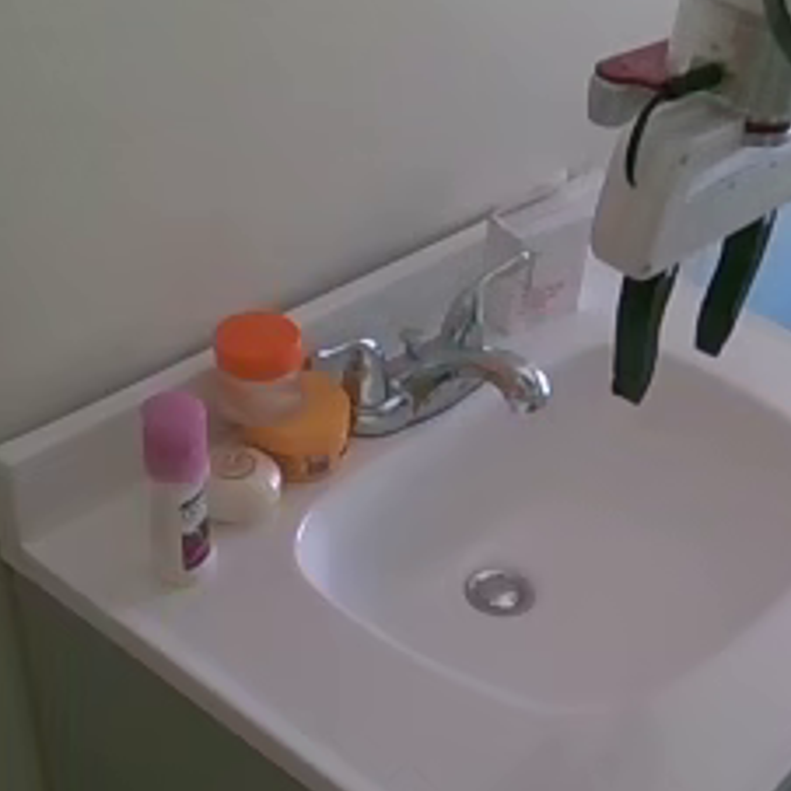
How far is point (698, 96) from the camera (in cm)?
67.9
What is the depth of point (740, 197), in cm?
74.7
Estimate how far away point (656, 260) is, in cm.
70.4
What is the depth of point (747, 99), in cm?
68.7
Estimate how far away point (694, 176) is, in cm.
69.7
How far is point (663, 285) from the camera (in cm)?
74.2
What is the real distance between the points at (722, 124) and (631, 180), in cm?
5.6
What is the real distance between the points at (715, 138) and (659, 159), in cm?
3.9
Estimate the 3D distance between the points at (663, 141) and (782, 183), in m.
0.14
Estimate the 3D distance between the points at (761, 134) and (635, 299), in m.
0.11
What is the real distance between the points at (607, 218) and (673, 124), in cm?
5.6
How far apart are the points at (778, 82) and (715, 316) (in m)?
0.19
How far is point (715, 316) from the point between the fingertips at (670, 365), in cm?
4.5
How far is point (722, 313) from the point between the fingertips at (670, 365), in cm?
4.8
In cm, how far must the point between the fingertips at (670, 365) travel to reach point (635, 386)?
4.9
